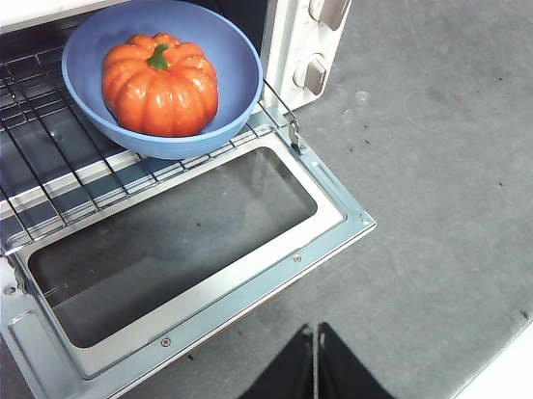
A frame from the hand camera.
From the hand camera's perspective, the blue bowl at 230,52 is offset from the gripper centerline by 8 centimetres up.
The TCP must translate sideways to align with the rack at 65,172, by 22 centimetres to the left.
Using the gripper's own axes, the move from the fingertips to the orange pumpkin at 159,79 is 11 centimetres to the left, 6 centimetres up and 21 centimetres forward.
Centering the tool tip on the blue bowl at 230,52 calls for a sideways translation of 7 centimetres to the left.
